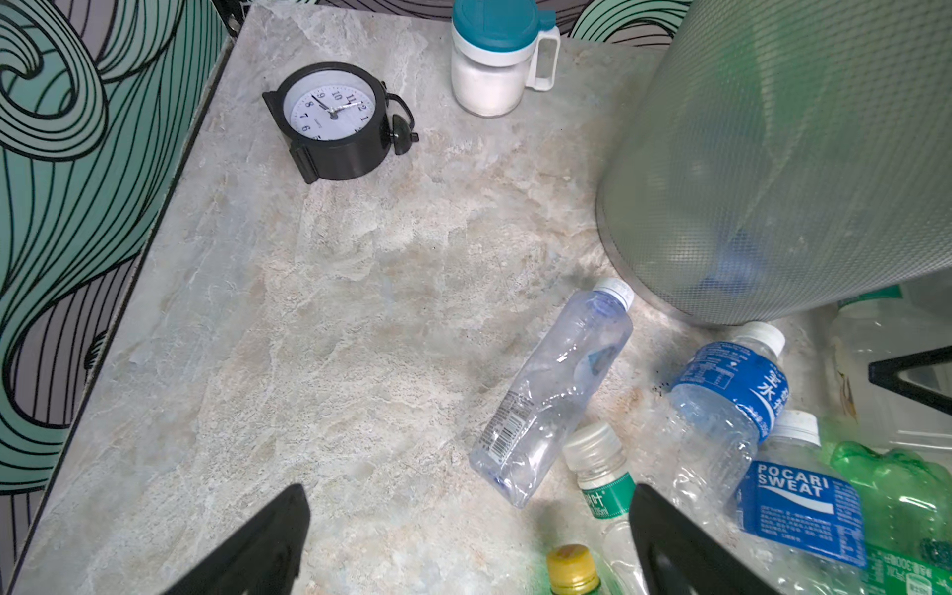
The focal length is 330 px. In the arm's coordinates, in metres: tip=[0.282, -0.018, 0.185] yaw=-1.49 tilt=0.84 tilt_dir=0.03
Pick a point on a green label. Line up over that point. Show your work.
Green label: at (610, 499)
Going straight down, the gripper lands at: (453, 464)
Error right in the picture ≈ 0.103 m
Error up in the picture ≈ -0.018 m
Picture right, in the arm's axes = (cos(yaw), sin(yaw)) = (cos(-1.49), sin(-1.49)) = (0.081, -0.997)
Picture up, in the arm's axes = (-sin(yaw), cos(yaw)) = (0.997, 0.081)
Move = error right · picture right + error up · picture up = 0.103 · (0.081, -0.997) + (-0.018) · (0.997, 0.081) = (-0.010, -0.104) m
Goal = tip + move = (0.282, -0.018) + (-0.010, -0.104) = (0.272, -0.122) m
Distance to move = √((-0.010)² + (-0.104)²) = 0.104 m
Lined up already (within 0.02 m)? 0.104 ≥ 0.02, so no
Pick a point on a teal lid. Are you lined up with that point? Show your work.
Teal lid: at (500, 26)
Going straight down, the gripper lands at: (453, 464)
Error right in the picture ≈ 0.036 m
Error up in the picture ≈ 0.351 m
Picture right, in the arm's axes = (cos(yaw), sin(yaw)) = (cos(-1.49), sin(-1.49)) = (0.081, -0.997)
Picture up, in the arm's axes = (-sin(yaw), cos(yaw)) = (0.997, 0.081)
Move = error right · picture right + error up · picture up = 0.036 · (0.081, -0.997) + 0.351 · (0.997, 0.081) = (0.353, -0.007) m
Goal = tip + move = (0.282, -0.018) + (0.353, -0.007) = (0.635, -0.025) m
Distance to move = √(0.353² + (-0.007)²) = 0.353 m
Lined up (within 0.02 m)? 0.353 ≥ 0.02, so no
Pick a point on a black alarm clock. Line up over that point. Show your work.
Black alarm clock: at (328, 104)
Going straight down, the gripper lands at: (453, 464)
Error right in the picture ≈ -0.129 m
Error up in the picture ≈ 0.306 m
Picture right, in the arm's axes = (cos(yaw), sin(yaw)) = (cos(-1.49), sin(-1.49)) = (0.081, -0.997)
Picture up, in the arm's axes = (-sin(yaw), cos(yaw)) = (0.997, 0.081)
Move = error right · picture right + error up · picture up = -0.129 · (0.081, -0.997) + 0.306 · (0.997, 0.081) = (0.295, 0.153) m
Goal = tip + move = (0.282, -0.018) + (0.295, 0.153) = (0.577, 0.135) m
Distance to move = √(0.295² + 0.153²) = 0.332 m
Lined up already (within 0.02 m)? 0.332 ≥ 0.02, so no
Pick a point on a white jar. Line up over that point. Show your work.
White jar: at (491, 69)
Going straight down, the gripper lands at: (453, 464)
Error right in the picture ≈ 0.031 m
Error up in the picture ≈ 0.335 m
Picture right, in the arm's axes = (cos(yaw), sin(yaw)) = (cos(-1.49), sin(-1.49)) = (0.081, -0.997)
Picture up, in the arm's axes = (-sin(yaw), cos(yaw)) = (0.997, 0.081)
Move = error right · picture right + error up · picture up = 0.031 · (0.081, -0.997) + 0.335 · (0.997, 0.081) = (0.337, -0.004) m
Goal = tip + move = (0.282, -0.018) + (0.337, -0.004) = (0.619, -0.022) m
Distance to move = √(0.337² + (-0.004)²) = 0.337 m
Lined up already (within 0.02 m)? 0.337 ≥ 0.02, so no
